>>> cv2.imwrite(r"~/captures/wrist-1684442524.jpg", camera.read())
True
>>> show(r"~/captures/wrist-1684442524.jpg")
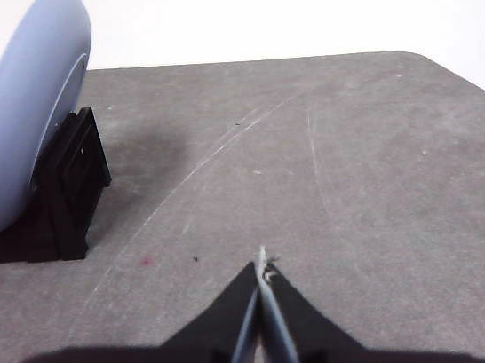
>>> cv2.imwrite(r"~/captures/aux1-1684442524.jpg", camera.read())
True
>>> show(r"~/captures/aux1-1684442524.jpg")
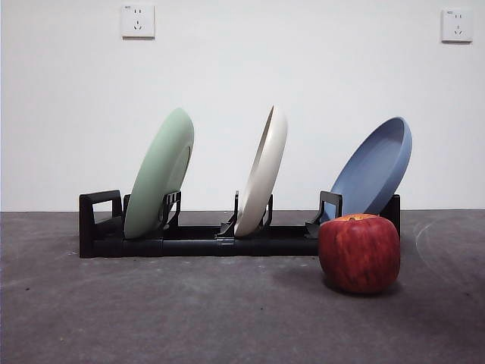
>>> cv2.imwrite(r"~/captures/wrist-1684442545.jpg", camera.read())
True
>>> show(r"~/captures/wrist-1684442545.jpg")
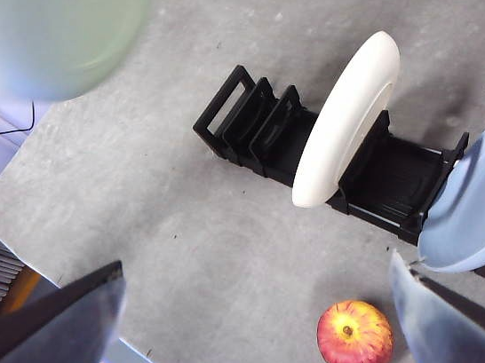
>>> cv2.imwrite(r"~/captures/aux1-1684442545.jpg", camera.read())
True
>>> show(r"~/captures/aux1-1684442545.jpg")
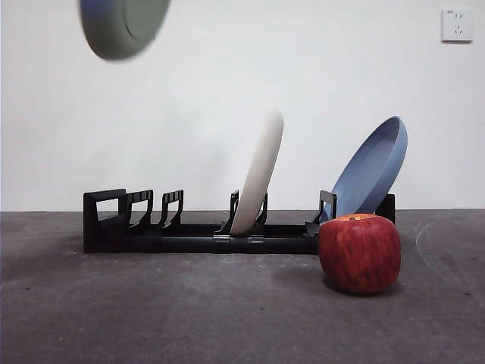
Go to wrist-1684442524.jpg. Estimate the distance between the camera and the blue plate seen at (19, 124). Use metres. It's roughly 0.233 meters from the lens.
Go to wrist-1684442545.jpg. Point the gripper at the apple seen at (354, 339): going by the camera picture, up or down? Down from the camera's view.
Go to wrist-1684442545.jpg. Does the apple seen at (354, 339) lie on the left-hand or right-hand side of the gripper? Right, no doubt.
